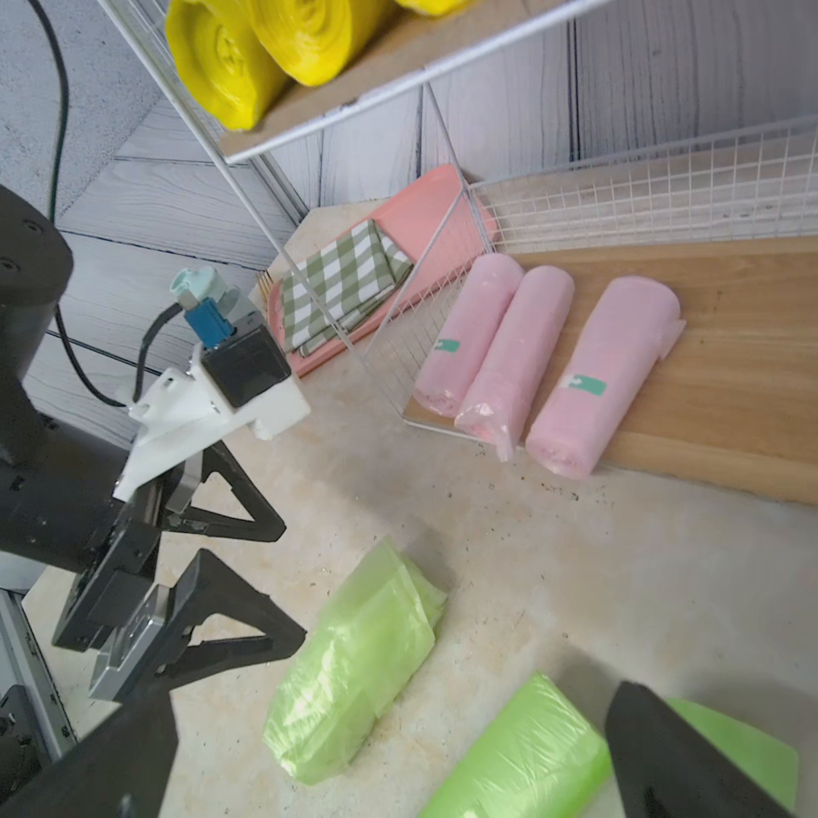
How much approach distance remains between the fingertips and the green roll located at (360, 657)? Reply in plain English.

About 12.2 centimetres, forward only.

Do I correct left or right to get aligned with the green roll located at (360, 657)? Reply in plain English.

My answer: left.

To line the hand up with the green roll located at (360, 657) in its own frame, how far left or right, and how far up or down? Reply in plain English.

Shift 2.2 centimetres left and 13.9 centimetres down.

